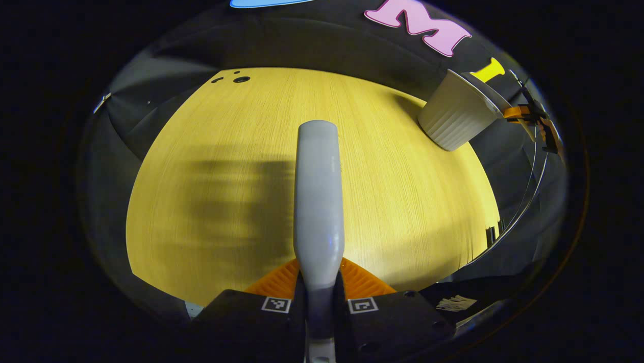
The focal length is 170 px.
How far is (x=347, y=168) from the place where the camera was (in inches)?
7.99

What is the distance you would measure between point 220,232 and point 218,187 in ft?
0.188

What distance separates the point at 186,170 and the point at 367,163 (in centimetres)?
24.2

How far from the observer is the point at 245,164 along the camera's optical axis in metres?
0.178

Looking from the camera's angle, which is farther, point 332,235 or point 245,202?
point 245,202

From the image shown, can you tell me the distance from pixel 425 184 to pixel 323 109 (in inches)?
8.50

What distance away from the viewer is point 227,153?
0.179 metres

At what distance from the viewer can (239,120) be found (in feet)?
0.667

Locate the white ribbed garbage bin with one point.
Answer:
(454,119)

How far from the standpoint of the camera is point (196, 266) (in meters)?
0.112

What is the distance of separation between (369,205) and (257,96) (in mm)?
266

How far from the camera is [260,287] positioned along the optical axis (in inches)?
2.97

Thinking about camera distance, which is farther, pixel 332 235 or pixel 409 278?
pixel 409 278

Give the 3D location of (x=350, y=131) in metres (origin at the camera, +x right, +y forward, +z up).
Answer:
(0.043, 0.234, 0.085)

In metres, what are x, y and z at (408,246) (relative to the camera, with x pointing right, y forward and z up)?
(0.110, 0.171, -0.093)

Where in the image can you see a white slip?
(456, 303)

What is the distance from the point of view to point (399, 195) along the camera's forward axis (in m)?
0.201

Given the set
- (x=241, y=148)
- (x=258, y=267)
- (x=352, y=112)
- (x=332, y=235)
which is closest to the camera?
(x=332, y=235)

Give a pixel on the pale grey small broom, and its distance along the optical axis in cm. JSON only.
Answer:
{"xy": [319, 200], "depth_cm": 9.5}

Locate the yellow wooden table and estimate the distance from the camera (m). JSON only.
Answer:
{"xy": [224, 210], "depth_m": 0.149}

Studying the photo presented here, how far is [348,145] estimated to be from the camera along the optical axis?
22.0 centimetres
